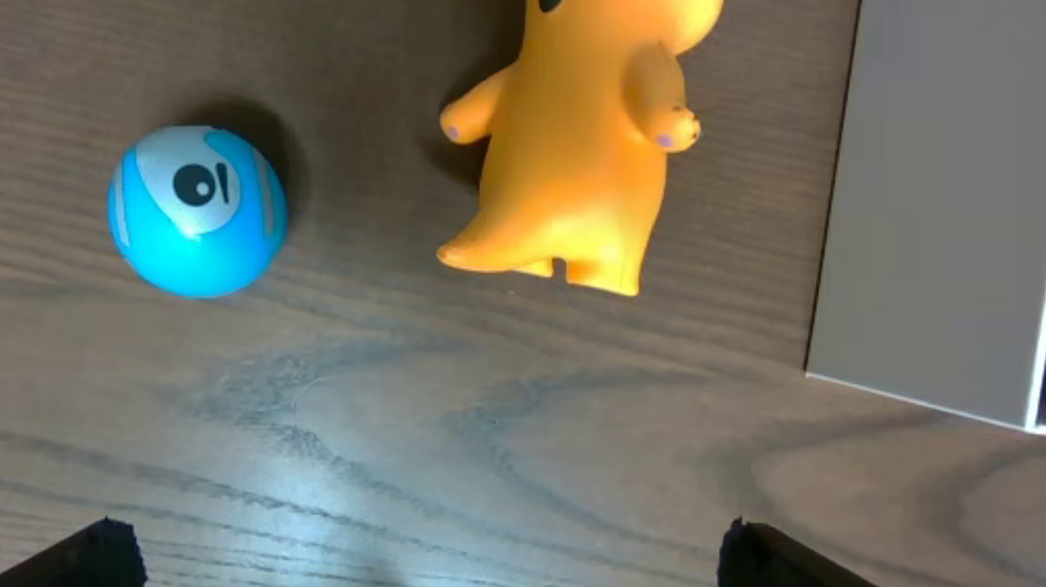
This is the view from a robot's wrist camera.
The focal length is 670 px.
open gripper how much for the blue ball, in meters? Tell me briefly.
=> The width across the blue ball works out to 0.056 metres.
